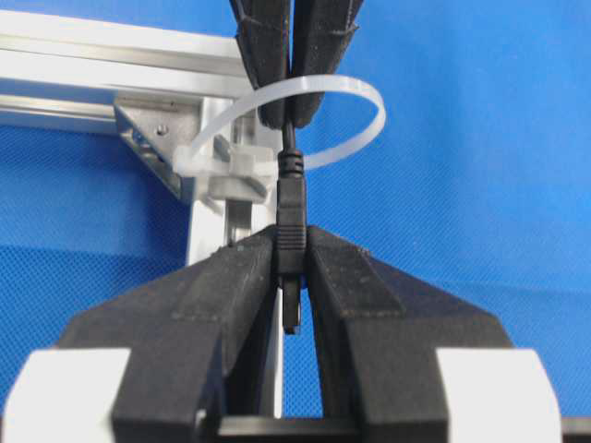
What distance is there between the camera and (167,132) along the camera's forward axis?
194 mm

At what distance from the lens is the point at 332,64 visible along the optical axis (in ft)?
0.493

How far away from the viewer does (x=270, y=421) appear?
71mm

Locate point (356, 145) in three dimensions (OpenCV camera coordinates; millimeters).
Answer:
(21, -22, 175)

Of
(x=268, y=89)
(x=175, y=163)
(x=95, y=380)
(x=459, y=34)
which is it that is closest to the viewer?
(x=95, y=380)

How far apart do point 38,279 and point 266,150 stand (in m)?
0.082

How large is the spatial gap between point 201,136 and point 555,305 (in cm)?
14.0

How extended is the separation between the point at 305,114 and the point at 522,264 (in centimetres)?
10.9

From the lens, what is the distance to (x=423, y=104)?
248 mm

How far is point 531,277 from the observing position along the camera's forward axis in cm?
21.5

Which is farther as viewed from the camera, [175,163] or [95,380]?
[175,163]

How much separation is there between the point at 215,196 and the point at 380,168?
0.253 feet

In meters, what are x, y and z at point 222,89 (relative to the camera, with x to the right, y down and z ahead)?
(-0.021, -0.043, 0.198)

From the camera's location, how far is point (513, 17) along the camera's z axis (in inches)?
11.34

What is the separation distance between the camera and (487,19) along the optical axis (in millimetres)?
283

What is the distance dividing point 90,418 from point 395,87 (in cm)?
21.5

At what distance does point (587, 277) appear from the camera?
220mm

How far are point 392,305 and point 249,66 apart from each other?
0.088 meters

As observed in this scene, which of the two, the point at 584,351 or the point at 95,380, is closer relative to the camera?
the point at 95,380

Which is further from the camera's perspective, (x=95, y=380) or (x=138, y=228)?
(x=138, y=228)

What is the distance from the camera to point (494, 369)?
0.067m

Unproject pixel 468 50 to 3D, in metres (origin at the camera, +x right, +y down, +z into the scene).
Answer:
(0.085, -0.077, 0.270)

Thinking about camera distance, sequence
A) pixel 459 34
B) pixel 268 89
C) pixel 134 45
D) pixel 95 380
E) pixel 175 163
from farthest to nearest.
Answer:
pixel 459 34
pixel 134 45
pixel 175 163
pixel 268 89
pixel 95 380
